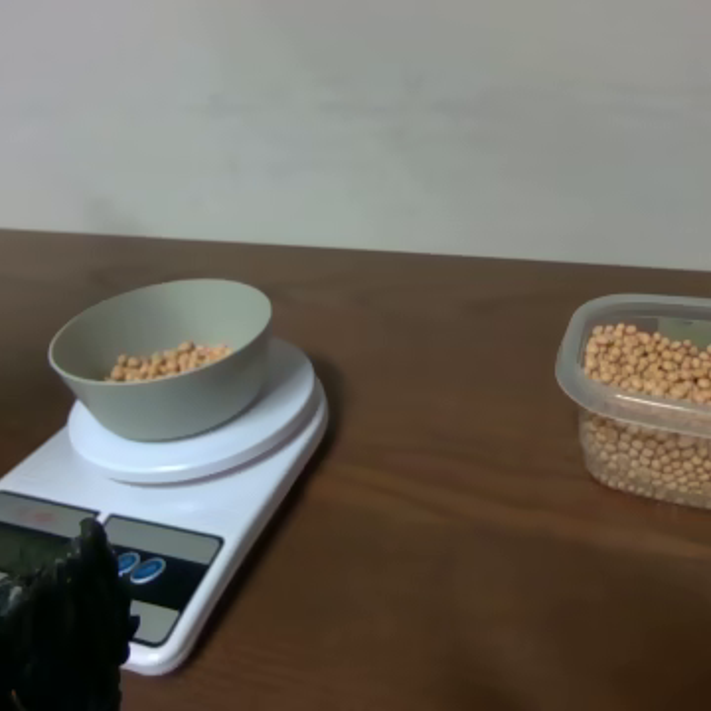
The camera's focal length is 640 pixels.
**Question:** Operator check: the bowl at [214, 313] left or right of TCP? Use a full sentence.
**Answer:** To line up with the bowl at [214, 313], the gripper must shift left.

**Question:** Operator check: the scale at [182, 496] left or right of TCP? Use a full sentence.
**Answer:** To line up with the scale at [182, 496], the gripper must shift left.

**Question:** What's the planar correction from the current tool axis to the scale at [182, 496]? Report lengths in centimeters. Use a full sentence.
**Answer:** The in-plane displacement from the gripper axis to the scale at [182, 496] amounts to 12.5 cm to the left and 13.3 cm down.

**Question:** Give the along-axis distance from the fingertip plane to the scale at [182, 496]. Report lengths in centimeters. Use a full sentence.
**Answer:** Depth-wise, along the approach, the scale at [182, 496] lies in front of the fingers by 19.5 cm.

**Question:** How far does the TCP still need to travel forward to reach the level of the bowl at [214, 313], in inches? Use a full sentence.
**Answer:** Looking down the gripper's axis, the fingertips are behind the bowl at [214, 313] by 12.2 in.

